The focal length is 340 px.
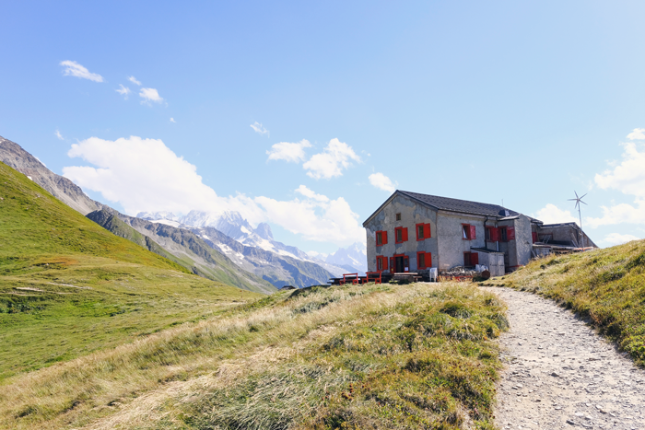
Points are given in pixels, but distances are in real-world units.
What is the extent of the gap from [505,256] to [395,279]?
16.1m

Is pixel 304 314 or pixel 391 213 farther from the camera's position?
pixel 391 213

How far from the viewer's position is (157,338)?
1853cm

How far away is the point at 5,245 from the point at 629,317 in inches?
3393

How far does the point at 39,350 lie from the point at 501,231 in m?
44.0

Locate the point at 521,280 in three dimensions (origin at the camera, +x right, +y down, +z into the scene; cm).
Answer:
(1170, 384, 2012)

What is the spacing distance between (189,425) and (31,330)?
33.3 metres

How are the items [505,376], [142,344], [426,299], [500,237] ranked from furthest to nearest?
[500,237]
[142,344]
[426,299]
[505,376]

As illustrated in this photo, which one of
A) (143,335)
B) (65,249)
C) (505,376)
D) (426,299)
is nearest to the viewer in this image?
(505,376)

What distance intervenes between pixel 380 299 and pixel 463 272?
2067 centimetres

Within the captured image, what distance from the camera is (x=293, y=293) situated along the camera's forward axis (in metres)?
31.4

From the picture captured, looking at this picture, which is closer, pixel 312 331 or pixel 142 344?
pixel 312 331

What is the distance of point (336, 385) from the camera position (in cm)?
737

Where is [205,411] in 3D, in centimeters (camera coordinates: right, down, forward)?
(-251, 419, 732)

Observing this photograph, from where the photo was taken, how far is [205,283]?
59.7 m

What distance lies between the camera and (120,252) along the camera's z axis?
7800cm

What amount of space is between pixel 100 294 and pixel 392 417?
158 feet

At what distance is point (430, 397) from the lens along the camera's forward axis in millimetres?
6500

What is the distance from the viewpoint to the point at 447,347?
892 centimetres

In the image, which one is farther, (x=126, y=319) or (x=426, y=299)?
(x=126, y=319)

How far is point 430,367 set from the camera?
7656 mm

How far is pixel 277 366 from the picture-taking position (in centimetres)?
897

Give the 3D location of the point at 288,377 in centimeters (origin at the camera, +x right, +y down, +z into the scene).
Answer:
(-78, 380, 800)
